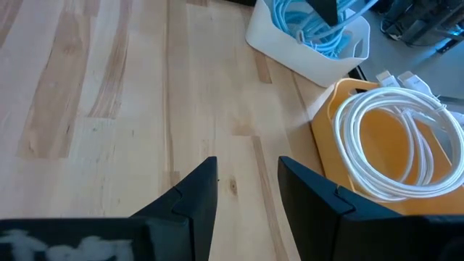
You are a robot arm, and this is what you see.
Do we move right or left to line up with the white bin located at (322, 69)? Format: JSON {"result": "right"}
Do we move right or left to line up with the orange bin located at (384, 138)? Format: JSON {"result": "right"}
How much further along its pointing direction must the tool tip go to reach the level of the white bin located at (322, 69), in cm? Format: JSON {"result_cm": 30.4}
